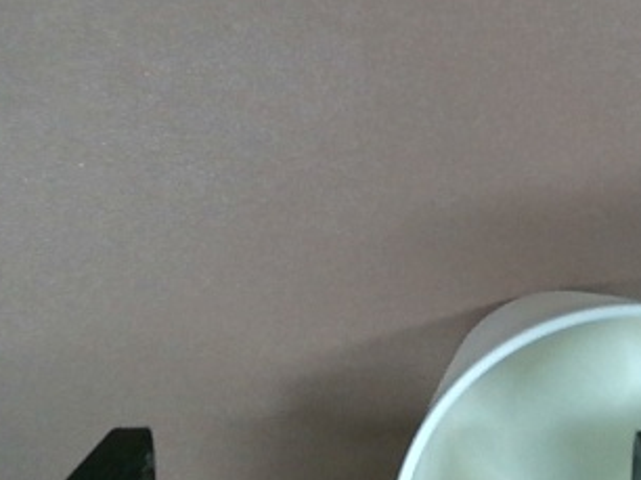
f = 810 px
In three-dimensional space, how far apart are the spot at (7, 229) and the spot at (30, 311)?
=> Approx. 0.022 metres
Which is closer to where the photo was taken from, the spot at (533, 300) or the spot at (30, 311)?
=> The spot at (533, 300)
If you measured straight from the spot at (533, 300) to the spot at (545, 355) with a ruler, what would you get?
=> Approx. 0.021 metres
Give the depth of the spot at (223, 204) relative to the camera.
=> Approx. 0.215 metres
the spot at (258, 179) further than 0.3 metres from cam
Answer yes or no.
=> No
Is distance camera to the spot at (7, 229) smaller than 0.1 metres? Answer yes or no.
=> No
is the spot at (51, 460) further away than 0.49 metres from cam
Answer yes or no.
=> No
